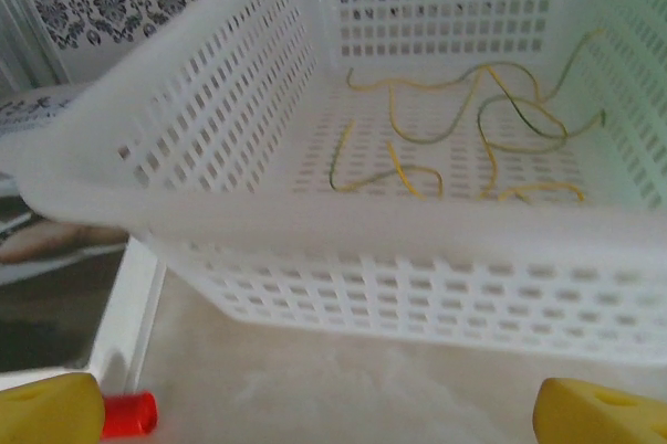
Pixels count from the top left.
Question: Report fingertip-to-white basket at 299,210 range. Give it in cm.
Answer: 4.1 cm

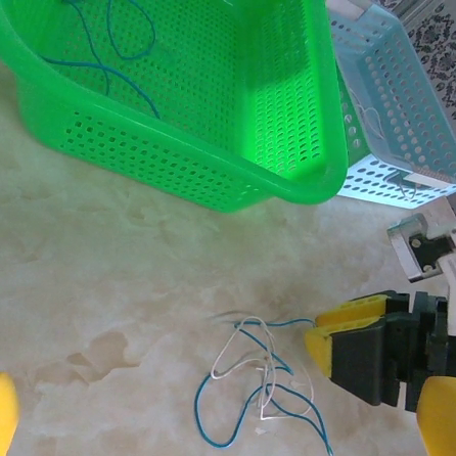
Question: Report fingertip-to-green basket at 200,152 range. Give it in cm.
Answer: 16.6 cm

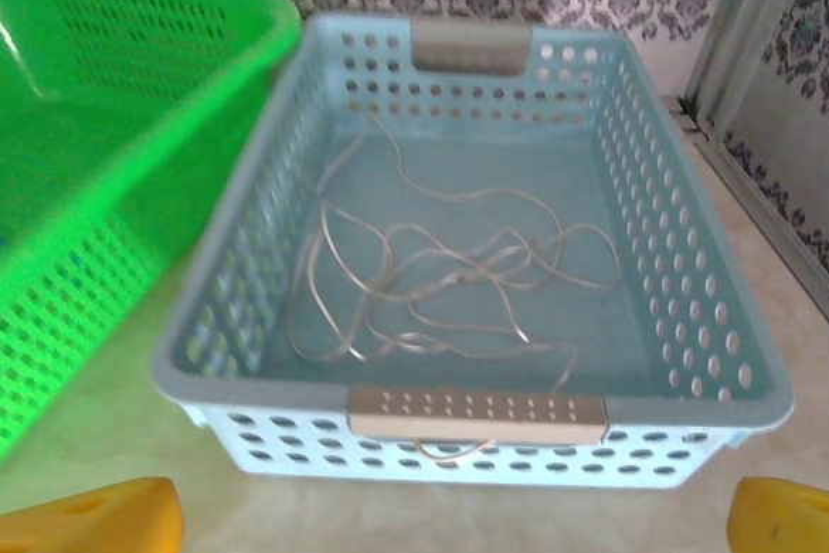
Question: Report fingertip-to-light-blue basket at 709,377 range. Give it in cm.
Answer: 16.4 cm

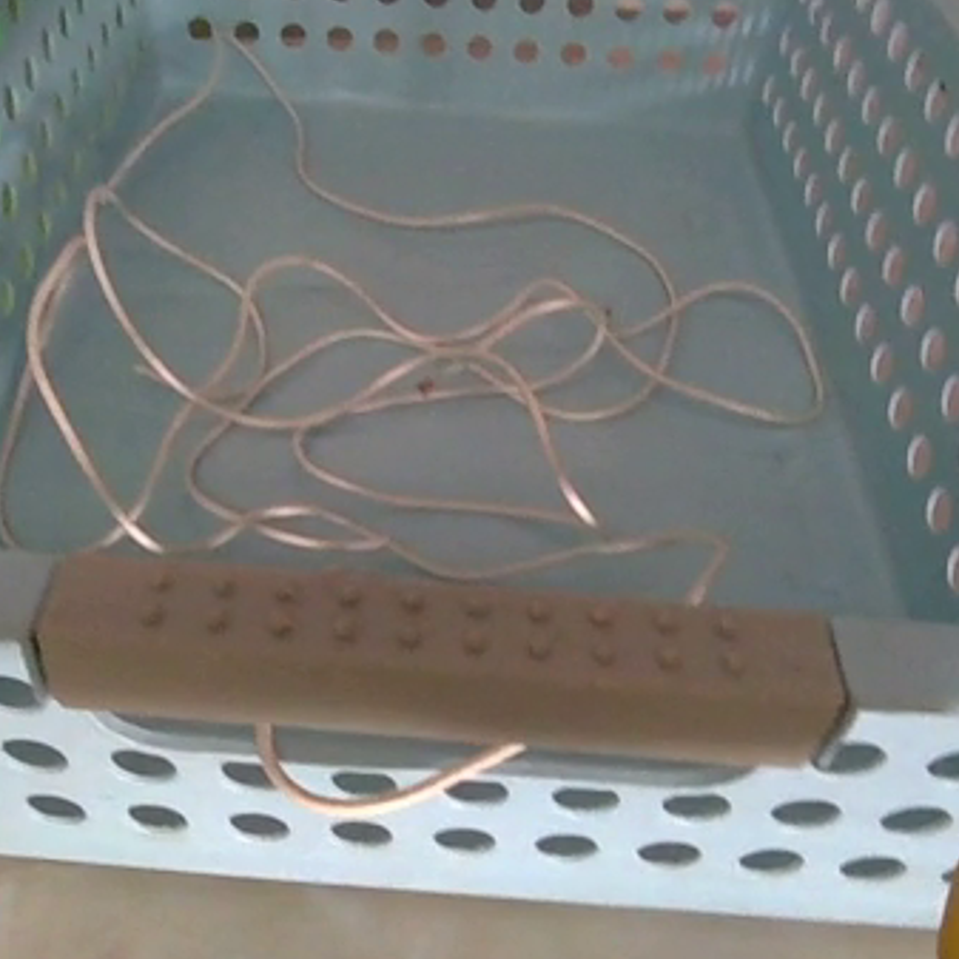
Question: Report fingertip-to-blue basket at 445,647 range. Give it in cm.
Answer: 2.5 cm

